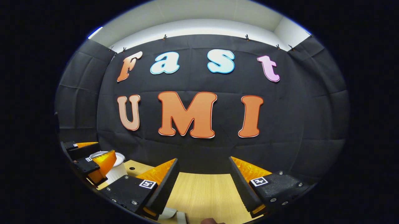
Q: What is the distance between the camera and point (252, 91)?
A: Approx. 590 millimetres.
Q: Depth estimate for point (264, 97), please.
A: Approx. 586 millimetres.
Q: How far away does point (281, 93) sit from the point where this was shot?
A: Approx. 566 millimetres.
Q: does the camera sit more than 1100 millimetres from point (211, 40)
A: No.
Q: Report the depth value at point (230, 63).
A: Approx. 583 millimetres.
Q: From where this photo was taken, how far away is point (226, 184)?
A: Approx. 542 millimetres.
